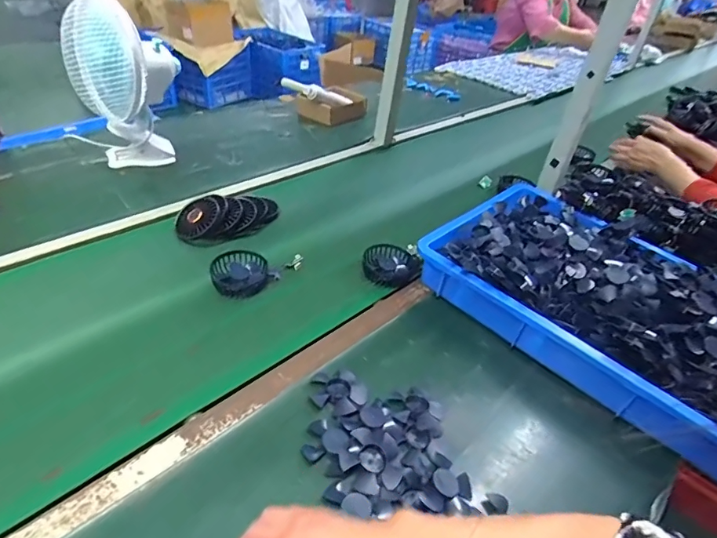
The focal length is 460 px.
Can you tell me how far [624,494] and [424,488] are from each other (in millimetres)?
291

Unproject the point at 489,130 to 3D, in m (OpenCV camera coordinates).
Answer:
(0.326, -0.345, 1.147)

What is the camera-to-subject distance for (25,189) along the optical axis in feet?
2.779

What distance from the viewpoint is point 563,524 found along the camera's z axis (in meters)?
0.408

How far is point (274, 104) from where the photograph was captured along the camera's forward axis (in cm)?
129.9

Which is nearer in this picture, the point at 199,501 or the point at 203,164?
the point at 199,501

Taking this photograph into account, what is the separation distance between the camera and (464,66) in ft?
6.680

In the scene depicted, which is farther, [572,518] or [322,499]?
[322,499]

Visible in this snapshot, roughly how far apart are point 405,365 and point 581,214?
1.634ft

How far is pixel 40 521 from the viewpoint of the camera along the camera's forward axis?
435 mm

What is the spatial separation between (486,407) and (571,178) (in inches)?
22.12

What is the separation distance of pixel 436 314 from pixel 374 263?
5.52 inches

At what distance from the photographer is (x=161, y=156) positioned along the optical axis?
1.005 metres

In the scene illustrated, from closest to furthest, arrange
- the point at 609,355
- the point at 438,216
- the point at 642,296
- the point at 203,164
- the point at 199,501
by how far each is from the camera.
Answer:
the point at 199,501
the point at 609,355
the point at 642,296
the point at 203,164
the point at 438,216

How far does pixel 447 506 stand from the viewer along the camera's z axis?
0.481 metres

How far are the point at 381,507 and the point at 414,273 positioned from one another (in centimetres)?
40.0

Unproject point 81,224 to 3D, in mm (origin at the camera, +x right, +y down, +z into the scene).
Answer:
(-489, -78, 811)

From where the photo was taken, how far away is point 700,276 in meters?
0.685

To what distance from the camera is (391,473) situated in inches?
19.81

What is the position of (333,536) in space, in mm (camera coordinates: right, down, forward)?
(-20, 212, 363)

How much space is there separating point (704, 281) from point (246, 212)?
74.7cm

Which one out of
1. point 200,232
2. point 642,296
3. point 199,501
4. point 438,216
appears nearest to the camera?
point 199,501

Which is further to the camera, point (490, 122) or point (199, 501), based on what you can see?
point (490, 122)
